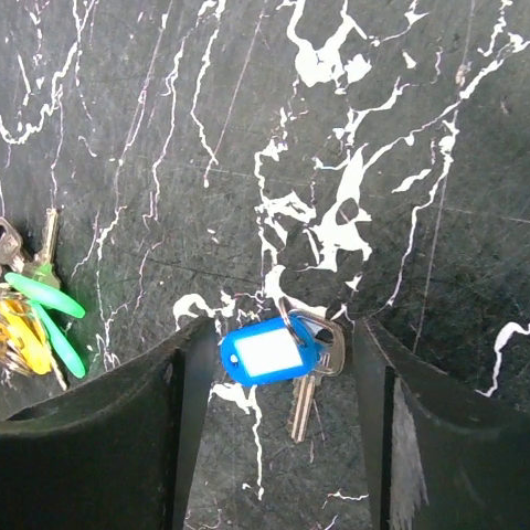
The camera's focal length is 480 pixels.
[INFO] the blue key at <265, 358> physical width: 0.8 inches
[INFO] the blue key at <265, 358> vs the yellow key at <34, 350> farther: the yellow key
